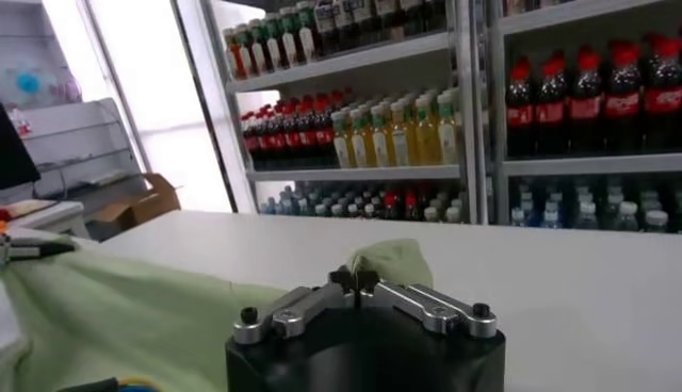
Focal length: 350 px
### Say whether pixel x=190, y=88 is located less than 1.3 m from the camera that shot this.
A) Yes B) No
B

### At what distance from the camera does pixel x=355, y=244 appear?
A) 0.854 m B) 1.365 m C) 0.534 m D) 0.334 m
C

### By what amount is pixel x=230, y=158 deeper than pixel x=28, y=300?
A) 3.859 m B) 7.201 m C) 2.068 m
C

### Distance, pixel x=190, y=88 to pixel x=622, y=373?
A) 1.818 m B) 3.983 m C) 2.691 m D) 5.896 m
C

